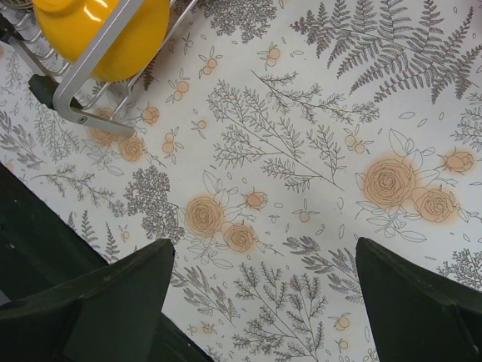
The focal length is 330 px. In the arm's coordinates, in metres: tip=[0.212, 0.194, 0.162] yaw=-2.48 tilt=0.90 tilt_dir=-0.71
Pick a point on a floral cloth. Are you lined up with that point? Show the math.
Floral cloth: at (333, 108)
Going straight down, the gripper lands at: (307, 226)
Error right in the image ≈ 0.023 m
Error up in the image ≈ 0.103 m
Image right, in the arm's axes = (cos(yaw), sin(yaw)) = (cos(-2.48), sin(-2.48)) = (-0.789, -0.614)
Image up, in the arm's axes = (-sin(yaw), cos(yaw)) = (0.614, -0.789)
Move = error right × image right + error up × image up = 0.023 × (-0.789, -0.614) + 0.103 × (0.614, -0.789) = (0.045, -0.095) m
New position = tip + move = (0.212, 0.194) + (0.045, -0.095) = (0.257, 0.099) m
Length of the move = √(0.045² + (-0.095)²) = 0.105 m
Lined up (within 0.02 m)? 0.105 ≥ 0.02, so no
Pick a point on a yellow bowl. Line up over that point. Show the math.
Yellow bowl: at (136, 45)
Going straight down, the gripper lands at: (307, 226)
Error right in the image ≈ -0.125 m
Error up in the image ≈ 0.144 m
Image right, in the arm's axes = (cos(yaw), sin(yaw)) = (cos(-2.48), sin(-2.48)) = (-0.789, -0.614)
Image up, in the arm's axes = (-sin(yaw), cos(yaw)) = (0.614, -0.789)
Move = error right × image right + error up × image up = -0.125 × (-0.789, -0.614) + 0.144 × (0.614, -0.789) = (0.187, -0.037) m
New position = tip + move = (0.212, 0.194) + (0.187, -0.037) = (0.399, 0.157) m
Length of the move = √(0.187² + (-0.037)²) = 0.191 m
Already lined up (within 0.02 m)? 0.191 ≥ 0.02, so no
